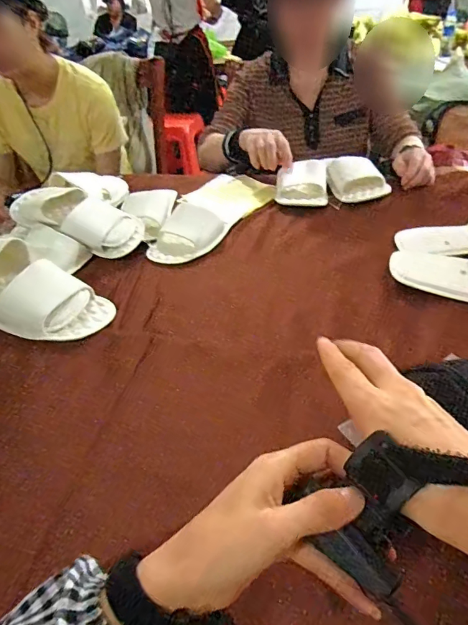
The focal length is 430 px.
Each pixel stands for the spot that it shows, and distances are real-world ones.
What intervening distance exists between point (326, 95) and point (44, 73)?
75.1 centimetres

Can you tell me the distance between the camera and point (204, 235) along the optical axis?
72.4cm

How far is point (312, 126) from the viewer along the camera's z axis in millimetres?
1141

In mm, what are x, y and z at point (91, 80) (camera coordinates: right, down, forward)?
(-371, -599, 1107)

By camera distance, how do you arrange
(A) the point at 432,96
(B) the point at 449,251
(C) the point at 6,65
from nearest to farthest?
1. (B) the point at 449,251
2. (C) the point at 6,65
3. (A) the point at 432,96

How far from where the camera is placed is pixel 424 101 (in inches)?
83.19

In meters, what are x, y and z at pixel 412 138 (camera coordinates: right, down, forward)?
(0.433, -0.421, 1.041)

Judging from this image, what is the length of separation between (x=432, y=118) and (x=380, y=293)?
104.9cm

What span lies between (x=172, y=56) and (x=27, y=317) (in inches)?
91.33

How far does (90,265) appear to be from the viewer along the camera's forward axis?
0.727m

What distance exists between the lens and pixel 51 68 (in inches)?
45.49

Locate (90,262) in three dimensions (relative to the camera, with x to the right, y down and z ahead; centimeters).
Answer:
(-24.7, -8.5, 73.0)

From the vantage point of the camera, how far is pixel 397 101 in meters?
1.054

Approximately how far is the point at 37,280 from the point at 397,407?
56.2 centimetres

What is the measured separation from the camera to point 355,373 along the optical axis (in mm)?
286

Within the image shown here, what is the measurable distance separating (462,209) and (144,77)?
122.4 centimetres

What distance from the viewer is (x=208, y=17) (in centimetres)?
240.5

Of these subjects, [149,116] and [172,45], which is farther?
[172,45]

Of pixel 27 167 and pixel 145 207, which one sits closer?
pixel 145 207

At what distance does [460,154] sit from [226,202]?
2.638ft

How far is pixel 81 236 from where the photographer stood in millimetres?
723

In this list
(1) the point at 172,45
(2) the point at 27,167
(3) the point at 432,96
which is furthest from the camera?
(1) the point at 172,45

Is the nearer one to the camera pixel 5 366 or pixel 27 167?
pixel 5 366
